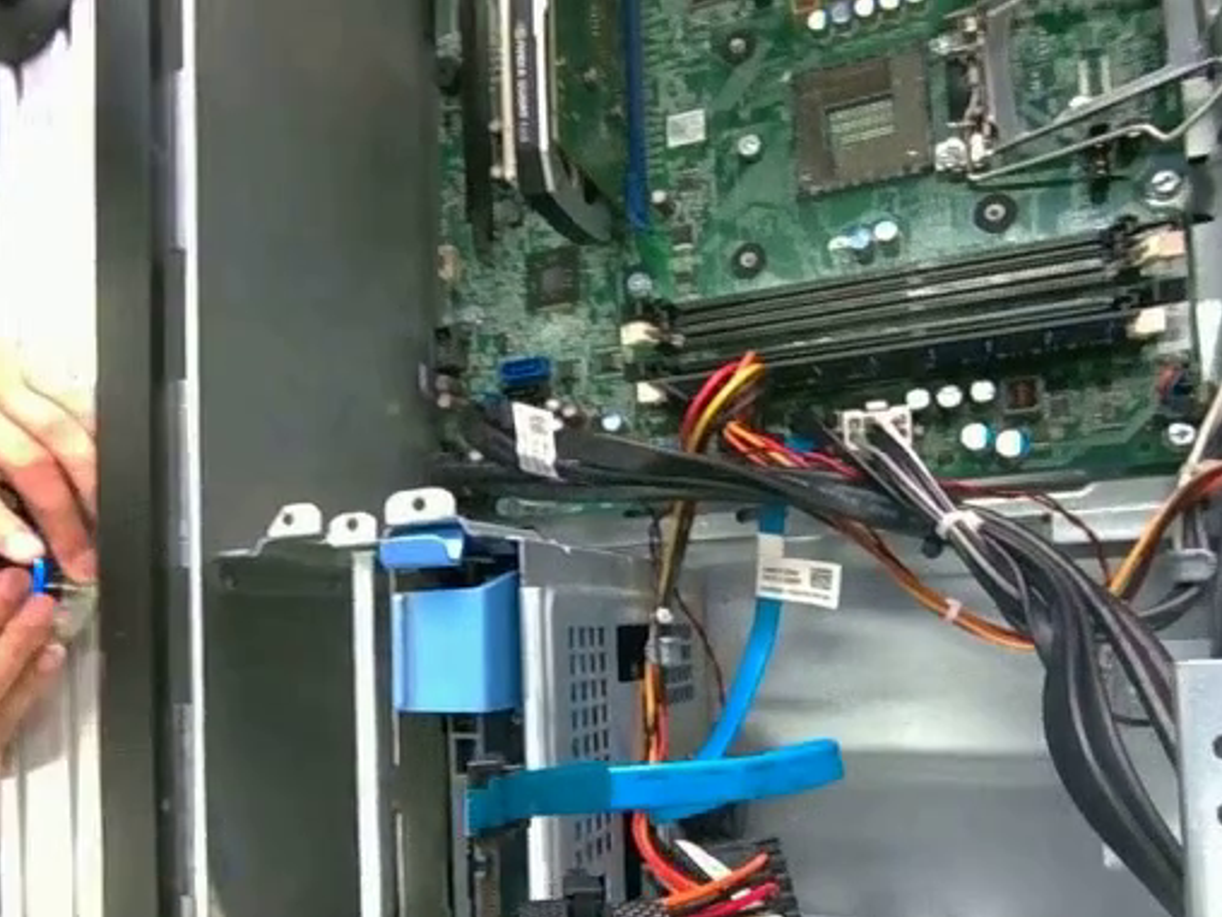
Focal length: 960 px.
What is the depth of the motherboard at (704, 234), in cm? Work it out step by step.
Physical size ≈ 24.3 cm
Edge pixels: (441, 234), (1182, 234)
Size in the image = 1182 - 441 = 741 px
Distance = focal length · physical size / size in the image = 960 · 24.3 / 741 = 31.5 cm
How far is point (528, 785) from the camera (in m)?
0.161
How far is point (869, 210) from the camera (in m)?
0.304
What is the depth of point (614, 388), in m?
0.339
